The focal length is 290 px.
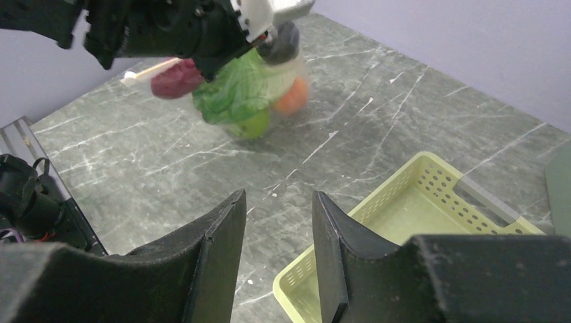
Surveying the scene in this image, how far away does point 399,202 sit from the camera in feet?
1.55

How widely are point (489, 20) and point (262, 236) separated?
21.36 inches

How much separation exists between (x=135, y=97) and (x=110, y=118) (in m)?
0.07

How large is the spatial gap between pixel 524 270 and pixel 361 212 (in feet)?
1.25

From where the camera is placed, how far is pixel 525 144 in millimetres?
518

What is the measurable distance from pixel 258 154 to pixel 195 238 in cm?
46.5

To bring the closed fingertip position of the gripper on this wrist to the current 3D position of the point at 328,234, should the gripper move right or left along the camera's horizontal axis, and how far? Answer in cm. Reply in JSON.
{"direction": "right", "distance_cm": 1.7}

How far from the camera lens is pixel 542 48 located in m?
0.48

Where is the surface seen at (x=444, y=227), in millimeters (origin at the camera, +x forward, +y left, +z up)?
(447, -237, -104)

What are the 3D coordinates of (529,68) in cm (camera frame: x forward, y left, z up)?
(51.2, -42.3, 16.2)

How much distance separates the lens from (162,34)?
237mm

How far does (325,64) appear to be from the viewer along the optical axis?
2.184ft

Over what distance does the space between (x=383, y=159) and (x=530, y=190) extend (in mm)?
236

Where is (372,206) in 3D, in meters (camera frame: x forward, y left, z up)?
(0.422, -0.118, -0.067)

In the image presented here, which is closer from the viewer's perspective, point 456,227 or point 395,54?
point 456,227

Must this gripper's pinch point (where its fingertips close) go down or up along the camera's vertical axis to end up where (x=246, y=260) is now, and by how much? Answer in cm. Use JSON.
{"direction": "down", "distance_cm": 13.3}

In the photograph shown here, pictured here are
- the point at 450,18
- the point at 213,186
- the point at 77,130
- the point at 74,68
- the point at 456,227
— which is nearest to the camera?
the point at 456,227

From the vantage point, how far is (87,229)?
0.48 m

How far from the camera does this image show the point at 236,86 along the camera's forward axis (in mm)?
425

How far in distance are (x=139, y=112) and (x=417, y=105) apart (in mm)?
582

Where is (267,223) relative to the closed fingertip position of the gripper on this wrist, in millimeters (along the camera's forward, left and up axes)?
(322, 32, -84)

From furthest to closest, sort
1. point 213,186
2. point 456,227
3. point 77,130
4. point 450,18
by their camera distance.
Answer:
point 77,130 → point 450,18 → point 213,186 → point 456,227

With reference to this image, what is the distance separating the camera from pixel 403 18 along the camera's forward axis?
62.3cm

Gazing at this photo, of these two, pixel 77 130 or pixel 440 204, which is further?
pixel 77 130

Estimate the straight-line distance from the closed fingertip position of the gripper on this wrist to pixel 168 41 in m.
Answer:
0.18

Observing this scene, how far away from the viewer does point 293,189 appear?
0.50m

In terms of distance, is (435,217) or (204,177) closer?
(435,217)
